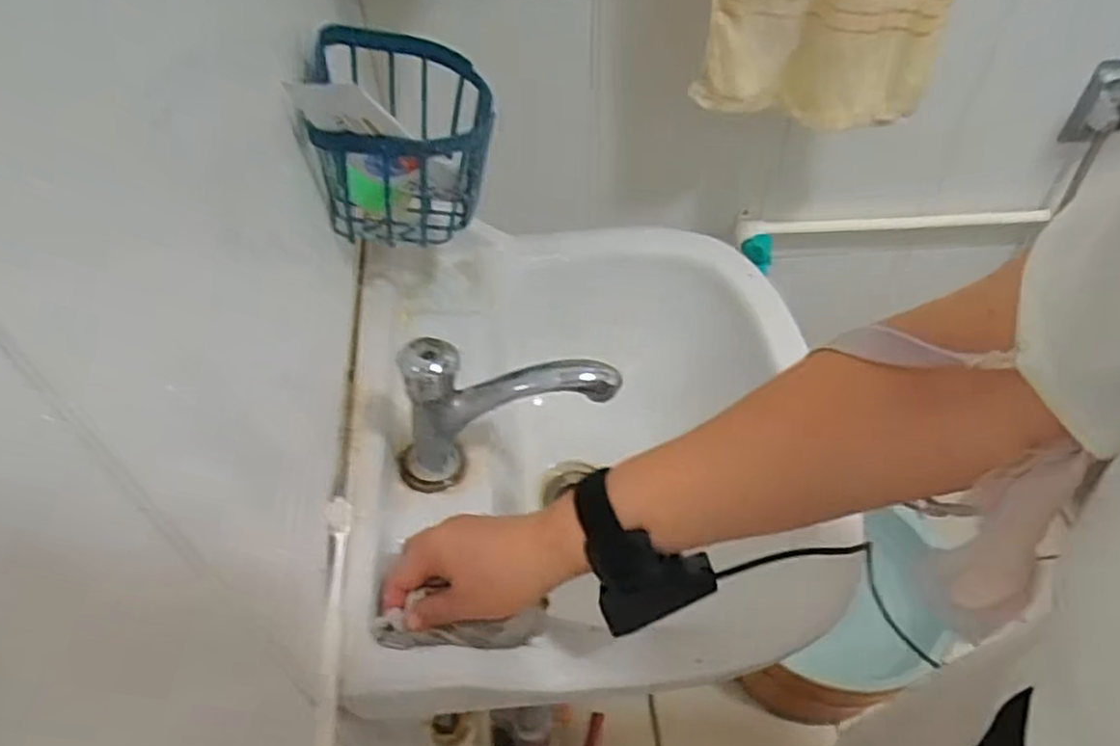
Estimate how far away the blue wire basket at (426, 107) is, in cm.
57.7
